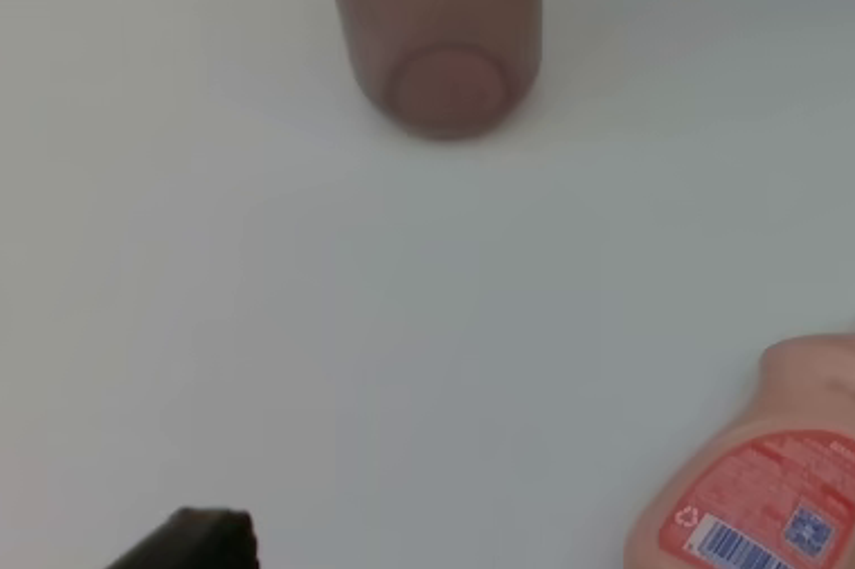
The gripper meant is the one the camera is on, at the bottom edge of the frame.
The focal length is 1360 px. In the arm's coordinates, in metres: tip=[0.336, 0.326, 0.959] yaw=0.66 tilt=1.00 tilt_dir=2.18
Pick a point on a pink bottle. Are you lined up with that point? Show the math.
Pink bottle: pixel (745, 554)
Going straight down, the gripper lands: below the image
Error right in the image ~ 0.043 m
Error up in the image ~ 0.081 m
Image right, in the arm's axes = (cos(yaw), sin(yaw)) = (cos(0.66), sin(0.66)) = (0.790, 0.613)
Image up, in the arm's axes = (-sin(yaw), cos(yaw)) = (-0.613, 0.790)
Move = error right * image right + error up * image up = 0.043 * (0.790, 0.613) + 0.081 * (-0.613, 0.790) = (-0.016, 0.090) m
New position = tip + move = (0.336, 0.326) + (-0.016, 0.090) = (0.320, 0.416) m
Length of the move = sqrt((-0.016)**2 + 0.090**2) = 0.091 m
Lined up (within 0.02 m)? 0.091 >= 0.02, so no
